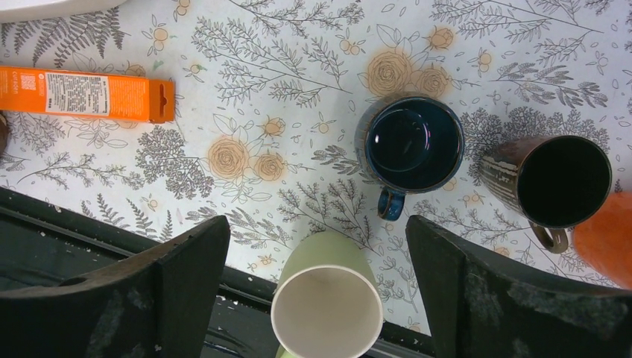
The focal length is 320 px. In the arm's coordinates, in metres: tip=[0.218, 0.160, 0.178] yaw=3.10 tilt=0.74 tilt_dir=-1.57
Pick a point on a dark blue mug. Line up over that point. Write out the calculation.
Dark blue mug: at (410, 144)
Going straight down, the gripper lands at: (326, 177)
Gap right in the image ≈ 0.079 m
Gap up in the image ≈ 0.031 m
Image right, in the arm's axes = (cos(yaw), sin(yaw)) = (cos(3.10), sin(3.10)) = (-0.999, 0.042)
Image up, in the arm's axes = (-sin(yaw), cos(yaw)) = (-0.042, -0.999)
Move = gap right × image right + gap up × image up = 0.079 × (-0.999, 0.042) + 0.031 × (-0.042, -0.999) = (-0.080, -0.028) m
Goal = tip + move = (0.218, 0.160) + (-0.080, -0.028) = (0.138, 0.132) m
Distance to move = √((-0.080)² + (-0.028)²) = 0.085 m
Lined up before moving (within 0.02 m)? 0.085 ≥ 0.02, so no
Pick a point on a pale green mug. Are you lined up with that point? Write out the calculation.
Pale green mug: at (326, 309)
Going straight down, the gripper lands at: (326, 177)
Gap right in the image ≈ 0.001 m
Gap up in the image ≈ -0.111 m
Image right, in the arm's axes = (cos(yaw), sin(yaw)) = (cos(3.10), sin(3.10)) = (-0.999, 0.042)
Image up, in the arm's axes = (-sin(yaw), cos(yaw)) = (-0.042, -0.999)
Move = gap right × image right + gap up × image up = 0.001 × (-0.999, 0.042) + (-0.111) × (-0.042, -0.999) = (0.004, 0.111) m
Goal = tip + move = (0.218, 0.160) + (0.004, 0.111) = (0.222, 0.271) m
Distance to move = √(0.004² + 0.111²) = 0.111 m
Lined up (within 0.02 m)? 0.111 ≥ 0.02, so no
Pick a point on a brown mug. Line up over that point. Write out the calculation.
Brown mug: at (555, 179)
Going straight down, the gripper lands at: (326, 177)
Gap right in the image ≈ 0.193 m
Gap up in the image ≈ 0.003 m
Image right, in the arm's axes = (cos(yaw), sin(yaw)) = (cos(3.10), sin(3.10)) = (-0.999, 0.042)
Image up, in the arm's axes = (-sin(yaw), cos(yaw)) = (-0.042, -0.999)
Move = gap right × image right + gap up × image up = 0.193 × (-0.999, 0.042) + 0.003 × (-0.042, -0.999) = (-0.193, 0.005) m
Goal = tip + move = (0.218, 0.160) + (-0.193, 0.005) = (0.025, 0.165) m
Distance to move = √((-0.193)² + 0.005²) = 0.193 m
Lined up before moving (within 0.02 m)? 0.193 ≥ 0.02, so no
